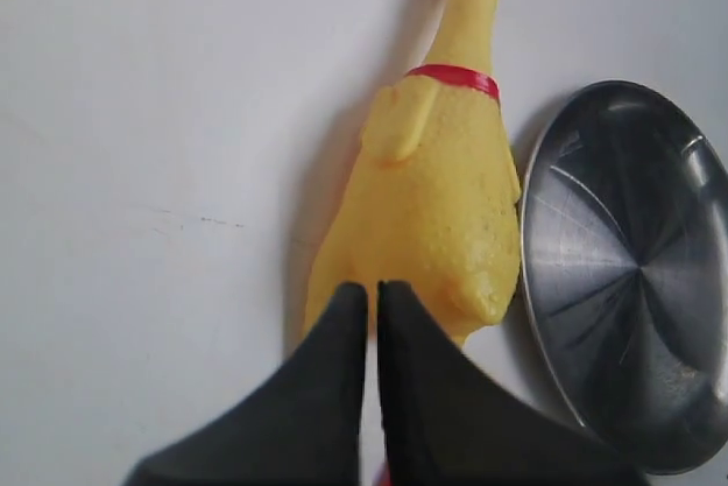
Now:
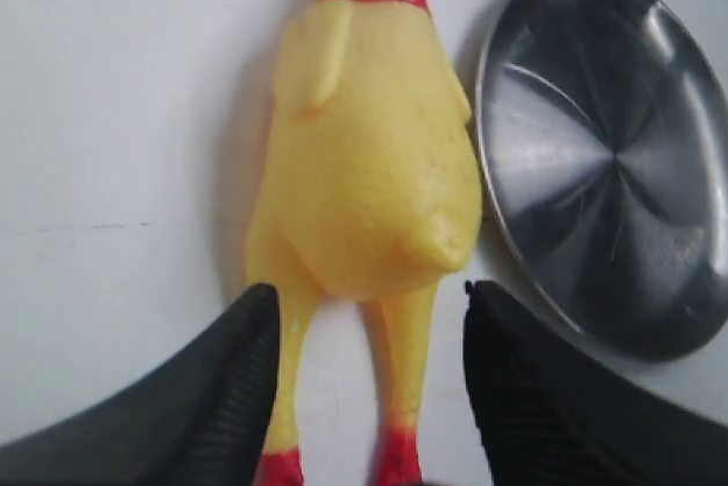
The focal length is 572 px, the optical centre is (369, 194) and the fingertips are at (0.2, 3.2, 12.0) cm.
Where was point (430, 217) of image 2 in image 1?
[476, 273]
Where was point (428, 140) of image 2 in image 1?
[484, 208]
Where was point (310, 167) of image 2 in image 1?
[383, 209]
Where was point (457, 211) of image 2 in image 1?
[499, 273]
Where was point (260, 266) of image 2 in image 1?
[323, 283]
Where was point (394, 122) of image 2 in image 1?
[459, 187]
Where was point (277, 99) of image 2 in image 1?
[363, 148]
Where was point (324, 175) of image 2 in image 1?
[394, 218]
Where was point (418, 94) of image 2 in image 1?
[481, 169]
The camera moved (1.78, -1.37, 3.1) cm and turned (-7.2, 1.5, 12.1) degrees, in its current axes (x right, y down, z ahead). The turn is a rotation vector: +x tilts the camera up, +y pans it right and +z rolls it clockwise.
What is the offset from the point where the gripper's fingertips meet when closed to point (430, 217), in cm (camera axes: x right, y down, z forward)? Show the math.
Same point in image 1: (476, 273)
Lens distortion: small
Corrected for the turn = (476, 273) rotated by (7.2, -1.5, -12.1) degrees = (466, 179)
Shift in y = 179 - 217 = -38 px
Pixels from centre = 179 - 194 = -15 px
Depth = (focal length * move down - pixels from centre * move ahead) / shift = (572 * (-1.37) - (-15) * 3.1) / (-38) = (-783.64 - (-46.5)) / (-38) = -737.14 / (-38) = 19.4 cm
Right of the camera = (x - centre x) * depth / focal length = (430 - 369) * 19.4 / 572 = 2.1 cm
Down from the camera = (y - centre y) * depth / focal length = (217 - 194) * 19.4 / 572 = 0.8 cm
From the fingertips = (right, down, depth) - fingertips = (2.1, 0.8, 19.4) - (0.2, 3.2, 12.0) = (1.9, -2.4, 7.4) cm
Would the fingertips close on that exact spot? no
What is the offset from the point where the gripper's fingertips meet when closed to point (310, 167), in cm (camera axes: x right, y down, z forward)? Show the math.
Same point in image 1: (383, 209)
Lens distortion: small
Corrected for the turn = (383, 209) rotated by (7.2, -1.5, -12.1) degrees = (363, 136)
Shift in x = 363 - 310 = 53 px
Pixels from centre = 363 - 369 = -6 px
Depth = (focal length * move right - pixels from centre * move ahead) / shift = (572 * 1.78 - (-6) * 3.1) / 53 = (1018.16 - (-18.6)) / 53 = 1036.76 / 53 = 19.6 cm
Right of the camera = (x - centre x) * depth / focal length = (310 - 369) * 19.6 / 572 = -2.0 cm
Down from the camera = (y - centre y) * depth / focal length = (167 - 194) * 19.6 / 572 = -0.9 cm
From the fingertips = (right, down, depth) - fingertips = (-2.0, -0.9, 19.6) - (0.2, 3.2, 12.0) = (-2.2, -4.1, 7.6) cm
Would the fingertips close on that exact spot? no
